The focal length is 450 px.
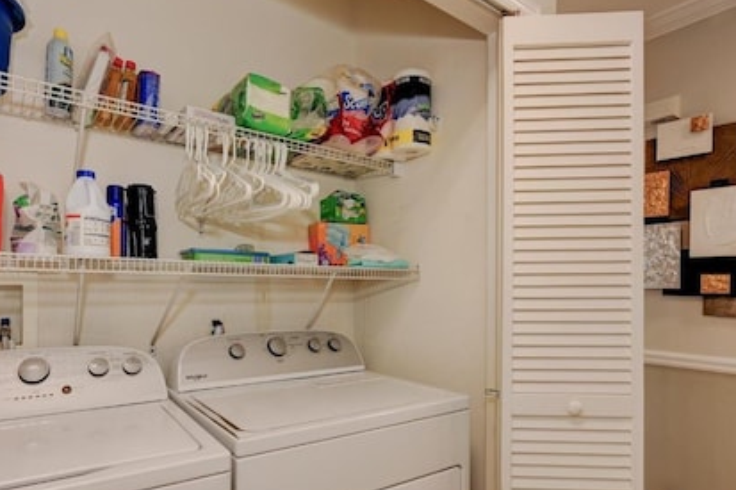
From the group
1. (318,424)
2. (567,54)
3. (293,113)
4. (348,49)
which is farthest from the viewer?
(348,49)

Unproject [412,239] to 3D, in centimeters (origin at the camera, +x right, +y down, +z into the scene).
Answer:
(18, -1, 191)

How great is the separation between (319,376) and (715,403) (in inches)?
86.0

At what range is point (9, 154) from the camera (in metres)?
1.35

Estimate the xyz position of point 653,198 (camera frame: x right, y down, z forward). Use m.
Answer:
(1.63, -0.24, 2.78)

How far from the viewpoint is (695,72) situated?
2708 millimetres

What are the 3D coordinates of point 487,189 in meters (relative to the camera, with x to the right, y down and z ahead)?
(0.41, -0.18, 1.64)

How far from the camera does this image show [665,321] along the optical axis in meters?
2.67

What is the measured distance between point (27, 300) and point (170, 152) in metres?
0.69

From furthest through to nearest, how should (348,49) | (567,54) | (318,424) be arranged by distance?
(348,49)
(567,54)
(318,424)

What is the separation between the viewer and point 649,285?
272cm

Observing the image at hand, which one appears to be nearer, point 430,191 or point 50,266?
point 50,266

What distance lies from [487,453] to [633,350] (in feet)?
1.87

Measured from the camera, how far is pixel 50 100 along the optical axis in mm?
1304

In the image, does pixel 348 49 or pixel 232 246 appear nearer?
pixel 232 246

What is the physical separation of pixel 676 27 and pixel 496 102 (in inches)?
72.9

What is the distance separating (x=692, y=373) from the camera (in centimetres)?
254

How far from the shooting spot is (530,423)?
1.40 meters

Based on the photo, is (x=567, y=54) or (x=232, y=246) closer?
(x=567, y=54)

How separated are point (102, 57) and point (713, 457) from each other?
10.7ft

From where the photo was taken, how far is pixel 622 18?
4.94 feet

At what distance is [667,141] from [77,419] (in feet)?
10.3

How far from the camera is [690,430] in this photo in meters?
2.51
